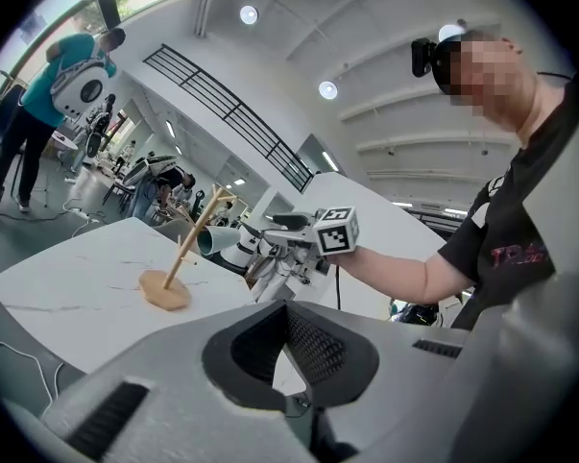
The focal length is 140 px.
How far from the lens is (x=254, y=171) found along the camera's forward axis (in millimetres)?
3551

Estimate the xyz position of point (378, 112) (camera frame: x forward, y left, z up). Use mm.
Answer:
(3331, -2799, 3664)

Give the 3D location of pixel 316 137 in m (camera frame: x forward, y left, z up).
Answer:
(4.254, -0.902, 3.089)

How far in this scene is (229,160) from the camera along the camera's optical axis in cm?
370.4

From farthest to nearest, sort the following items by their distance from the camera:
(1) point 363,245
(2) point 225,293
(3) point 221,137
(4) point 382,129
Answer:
(4) point 382,129 → (3) point 221,137 → (1) point 363,245 → (2) point 225,293

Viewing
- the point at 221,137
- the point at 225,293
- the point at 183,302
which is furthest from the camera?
the point at 221,137

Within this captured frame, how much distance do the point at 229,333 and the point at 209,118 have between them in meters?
4.171

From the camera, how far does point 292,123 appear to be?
3807mm

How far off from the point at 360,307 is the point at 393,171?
18.938ft

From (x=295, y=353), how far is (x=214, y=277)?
0.659 meters

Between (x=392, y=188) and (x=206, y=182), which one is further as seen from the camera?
(x=392, y=188)

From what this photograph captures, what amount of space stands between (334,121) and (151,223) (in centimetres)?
609.1

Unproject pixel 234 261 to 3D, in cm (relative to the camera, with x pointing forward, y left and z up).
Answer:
(265.0, 105.0, -58.6)

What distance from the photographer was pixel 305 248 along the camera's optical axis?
0.302 metres

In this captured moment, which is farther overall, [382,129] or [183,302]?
[382,129]

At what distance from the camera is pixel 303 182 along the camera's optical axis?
4498 mm

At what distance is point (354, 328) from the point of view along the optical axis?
0.216ft

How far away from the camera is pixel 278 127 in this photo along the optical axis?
3614mm

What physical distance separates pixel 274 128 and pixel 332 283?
4.125m

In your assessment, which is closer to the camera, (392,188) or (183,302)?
(183,302)

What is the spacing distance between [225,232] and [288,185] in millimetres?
4002

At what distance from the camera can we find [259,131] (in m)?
3.392

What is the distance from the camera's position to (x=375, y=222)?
2278 mm
